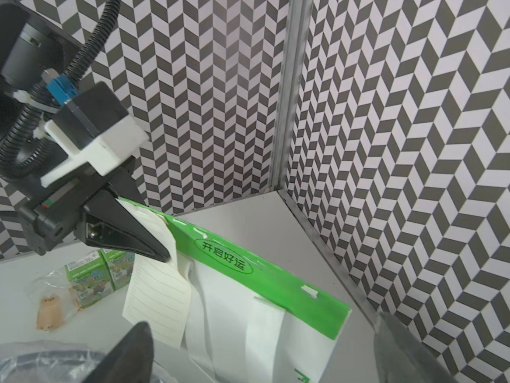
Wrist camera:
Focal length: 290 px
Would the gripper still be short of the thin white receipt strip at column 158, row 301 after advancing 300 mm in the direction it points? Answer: no
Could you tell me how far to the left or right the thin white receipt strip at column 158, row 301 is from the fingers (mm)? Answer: left by 80 mm
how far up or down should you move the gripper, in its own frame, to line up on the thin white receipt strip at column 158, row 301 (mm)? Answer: down by 135 mm
